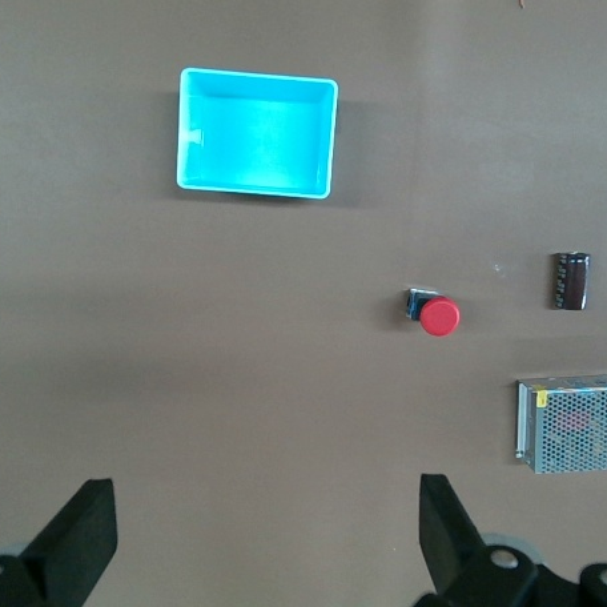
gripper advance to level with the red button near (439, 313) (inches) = 13.4
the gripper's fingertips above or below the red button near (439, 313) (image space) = below
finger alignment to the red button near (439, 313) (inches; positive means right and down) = [5.6, -0.5]
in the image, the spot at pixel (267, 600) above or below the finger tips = below
